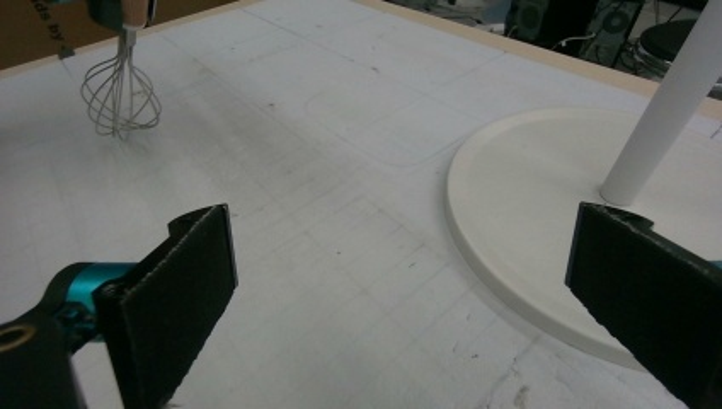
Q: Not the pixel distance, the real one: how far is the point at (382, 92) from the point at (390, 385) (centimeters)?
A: roughly 26.8 cm
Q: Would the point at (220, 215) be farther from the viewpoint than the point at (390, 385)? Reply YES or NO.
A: NO
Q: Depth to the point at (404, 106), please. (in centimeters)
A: roughly 33.7 cm
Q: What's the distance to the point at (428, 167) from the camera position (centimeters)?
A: roughly 27.3 cm
